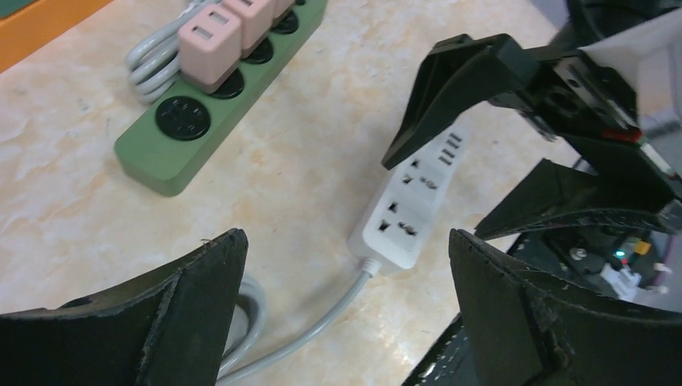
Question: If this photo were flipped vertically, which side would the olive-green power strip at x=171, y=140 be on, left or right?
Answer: left

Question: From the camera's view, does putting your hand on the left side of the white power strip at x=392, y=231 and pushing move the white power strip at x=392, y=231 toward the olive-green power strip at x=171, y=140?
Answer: no

